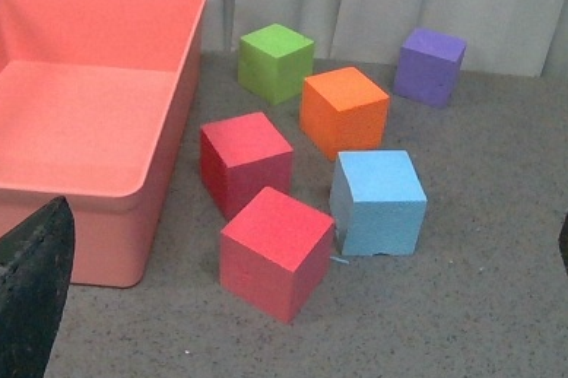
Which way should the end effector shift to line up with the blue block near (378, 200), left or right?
right
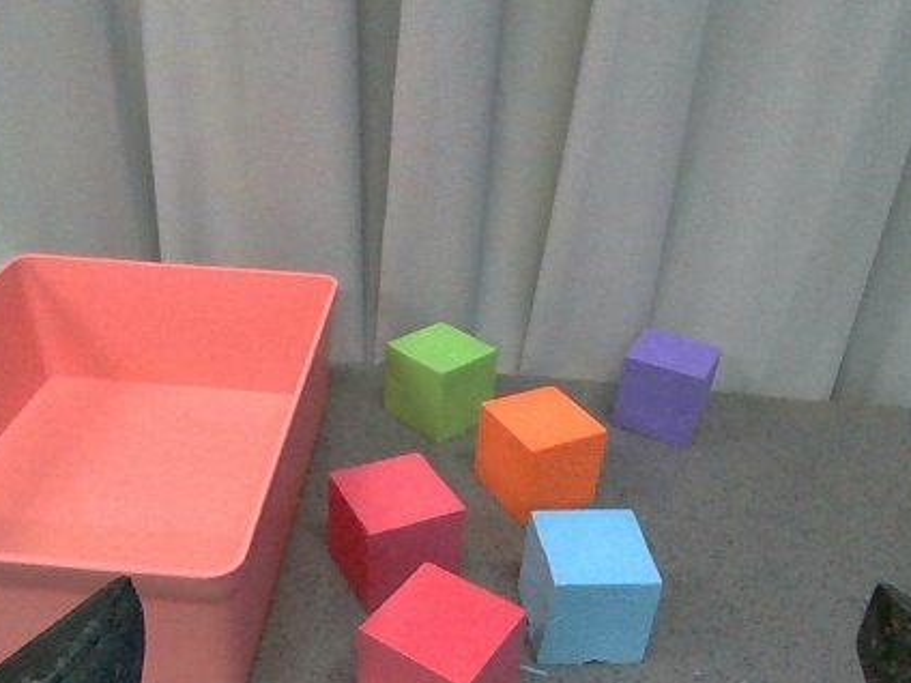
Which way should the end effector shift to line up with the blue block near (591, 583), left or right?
right
